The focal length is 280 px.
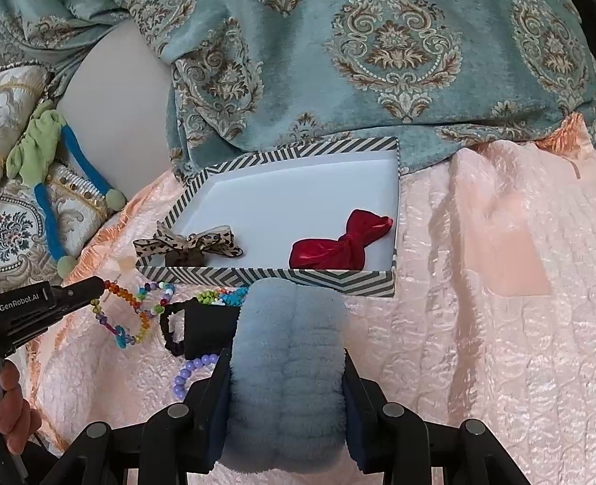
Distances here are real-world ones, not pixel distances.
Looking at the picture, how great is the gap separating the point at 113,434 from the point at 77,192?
0.904 m

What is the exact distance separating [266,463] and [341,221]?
26.7 centimetres

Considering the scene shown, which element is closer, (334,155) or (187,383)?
(187,383)

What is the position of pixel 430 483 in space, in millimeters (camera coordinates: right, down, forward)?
(32, 52, 40)

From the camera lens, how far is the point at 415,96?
0.368 metres

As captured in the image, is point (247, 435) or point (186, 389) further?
point (186, 389)

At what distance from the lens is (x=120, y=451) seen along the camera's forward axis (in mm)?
48

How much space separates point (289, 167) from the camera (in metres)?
0.433

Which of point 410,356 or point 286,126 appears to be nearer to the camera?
point 410,356

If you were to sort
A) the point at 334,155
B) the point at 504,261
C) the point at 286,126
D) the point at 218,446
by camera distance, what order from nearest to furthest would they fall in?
the point at 218,446
the point at 504,261
the point at 334,155
the point at 286,126

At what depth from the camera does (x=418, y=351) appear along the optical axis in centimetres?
18.1

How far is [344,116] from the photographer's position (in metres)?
0.415

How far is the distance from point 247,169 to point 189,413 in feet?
1.420

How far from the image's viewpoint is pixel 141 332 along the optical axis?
11.28 inches

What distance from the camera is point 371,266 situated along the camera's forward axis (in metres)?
0.253

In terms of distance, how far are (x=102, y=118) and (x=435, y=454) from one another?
0.901 meters

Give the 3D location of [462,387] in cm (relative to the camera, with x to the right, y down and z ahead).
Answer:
(10.8, 8.7, 14.0)

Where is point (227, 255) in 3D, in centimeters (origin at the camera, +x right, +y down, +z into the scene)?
(-8.5, 1.5, 33.2)

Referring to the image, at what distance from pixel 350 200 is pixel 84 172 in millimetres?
846

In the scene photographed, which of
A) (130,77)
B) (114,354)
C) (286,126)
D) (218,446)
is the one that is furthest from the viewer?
(130,77)

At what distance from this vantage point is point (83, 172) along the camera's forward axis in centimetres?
69.6

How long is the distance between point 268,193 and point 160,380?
0.288 metres

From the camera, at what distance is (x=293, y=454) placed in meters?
0.075
